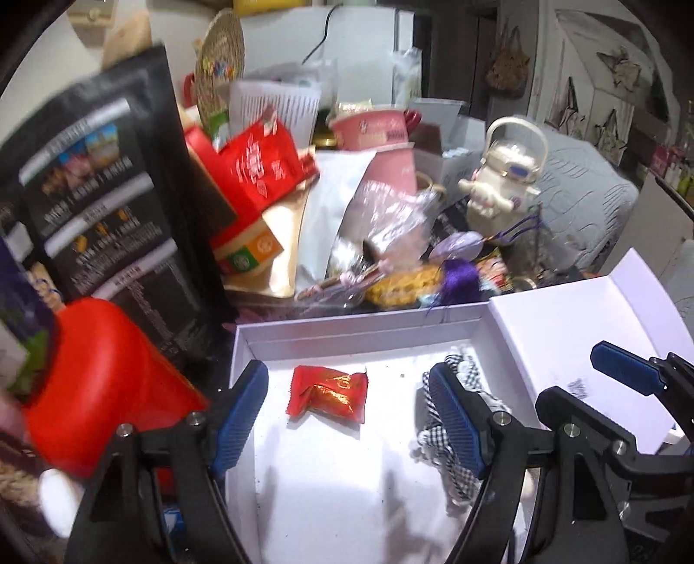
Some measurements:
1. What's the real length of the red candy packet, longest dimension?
It's about 6.0 cm long.
